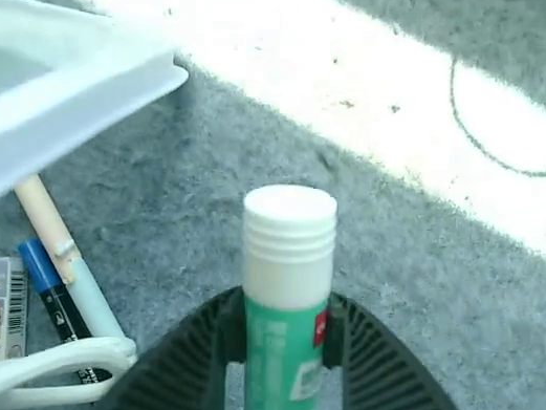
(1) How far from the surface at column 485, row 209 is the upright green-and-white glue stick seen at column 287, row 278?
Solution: 6.4 in
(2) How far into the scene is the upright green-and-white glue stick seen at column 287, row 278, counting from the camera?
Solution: 4.4 in
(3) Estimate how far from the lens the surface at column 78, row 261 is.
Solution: 8.9 in
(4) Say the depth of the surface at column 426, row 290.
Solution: 8.9 in
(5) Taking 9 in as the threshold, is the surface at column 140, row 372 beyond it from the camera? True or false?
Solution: false
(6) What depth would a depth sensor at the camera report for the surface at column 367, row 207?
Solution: 9.2 in
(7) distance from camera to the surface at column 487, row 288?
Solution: 8.9 in
